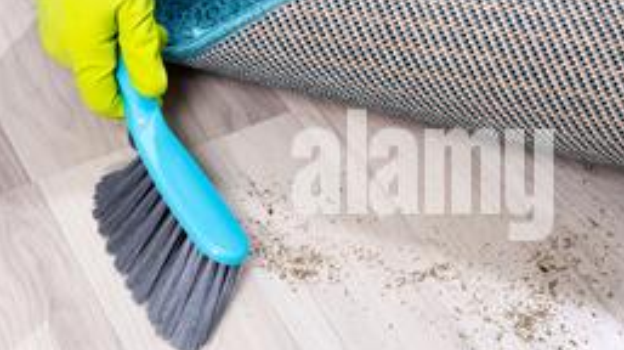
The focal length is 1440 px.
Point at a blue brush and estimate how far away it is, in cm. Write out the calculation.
Location: (168, 229)
Edge pixels: (122, 64), (200, 346)
Apparent size = √((200 − 122)² + (346 − 64)²) = 293 px
Actual size ≈ 21.0 cm
Depth = focal length × actual size ÷ apparent size = 1440 × 21.0 ÷ 293 = 103.2 cm
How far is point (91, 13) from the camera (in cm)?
105.8
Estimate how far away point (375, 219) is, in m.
1.077
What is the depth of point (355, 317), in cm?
102.2
